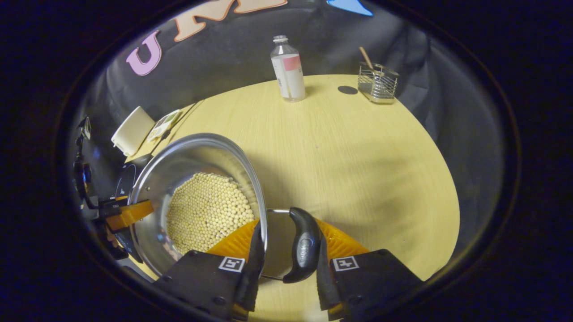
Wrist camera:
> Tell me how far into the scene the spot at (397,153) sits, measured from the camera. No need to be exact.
204 mm.
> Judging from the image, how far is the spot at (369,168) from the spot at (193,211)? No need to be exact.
305 mm.
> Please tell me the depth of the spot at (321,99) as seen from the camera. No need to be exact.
318 mm.
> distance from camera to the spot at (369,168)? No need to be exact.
201 mm.
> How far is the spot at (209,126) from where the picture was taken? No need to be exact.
332 mm.
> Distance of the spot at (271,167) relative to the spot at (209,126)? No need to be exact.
244 mm.
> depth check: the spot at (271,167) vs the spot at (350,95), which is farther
The spot at (350,95).
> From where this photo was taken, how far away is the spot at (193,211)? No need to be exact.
194 mm.
